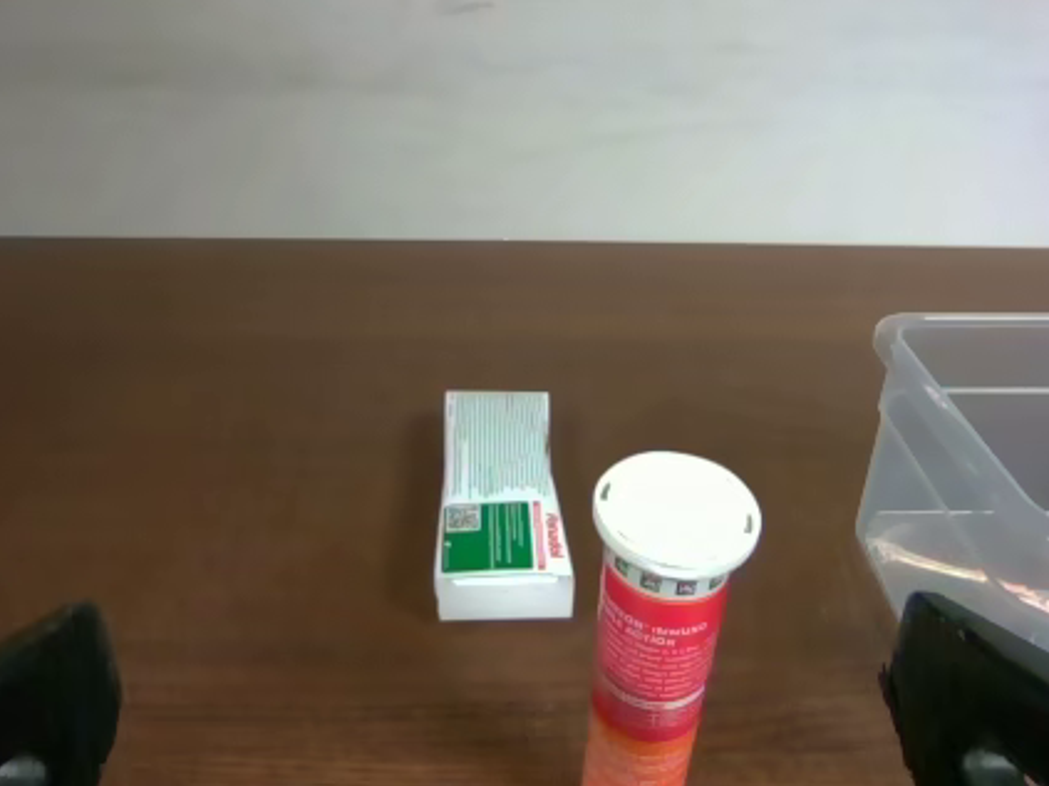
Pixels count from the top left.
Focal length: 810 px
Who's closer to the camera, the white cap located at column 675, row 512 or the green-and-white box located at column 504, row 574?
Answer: The white cap.
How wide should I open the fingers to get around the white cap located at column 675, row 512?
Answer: 0.033 meters.
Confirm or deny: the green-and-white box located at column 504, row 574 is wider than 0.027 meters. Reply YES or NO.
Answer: YES.
